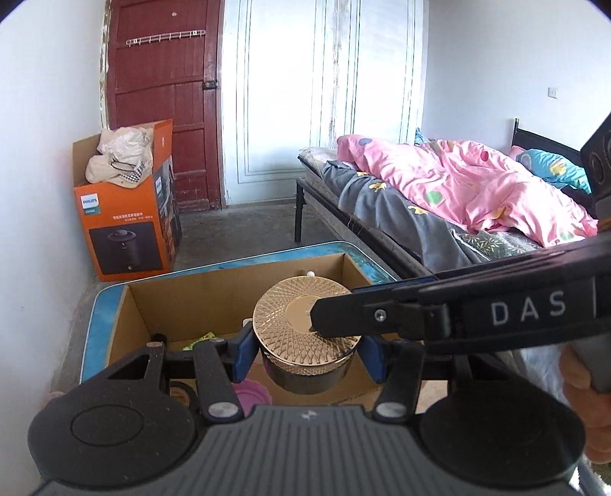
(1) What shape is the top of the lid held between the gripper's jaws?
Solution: Round
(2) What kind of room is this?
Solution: A bedroom
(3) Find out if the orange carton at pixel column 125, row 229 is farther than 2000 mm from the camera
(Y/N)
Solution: N.
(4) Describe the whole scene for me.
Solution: A black gripper holds a jar-like item with a patterned gold lid above an open cardboard box. Behind it, a bed with a pink blanket stands on the right, and an orange carton with cloth on top stands on the left. A dark red door and white panelled doors are at the back of the room.
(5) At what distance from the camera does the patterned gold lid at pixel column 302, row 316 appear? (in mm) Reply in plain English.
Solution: In this image, the depth of the patterned gold lid at pixel column 302, row 316 is roughly 127 mm.
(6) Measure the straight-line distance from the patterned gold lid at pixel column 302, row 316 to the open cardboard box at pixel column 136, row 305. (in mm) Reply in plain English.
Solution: Measured in 3D, the distance from the patterned gold lid at pixel column 302, row 316 to the open cardboard box at pixel column 136, row 305 is 311 mm.
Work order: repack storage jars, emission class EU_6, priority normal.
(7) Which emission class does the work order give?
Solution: EU_6
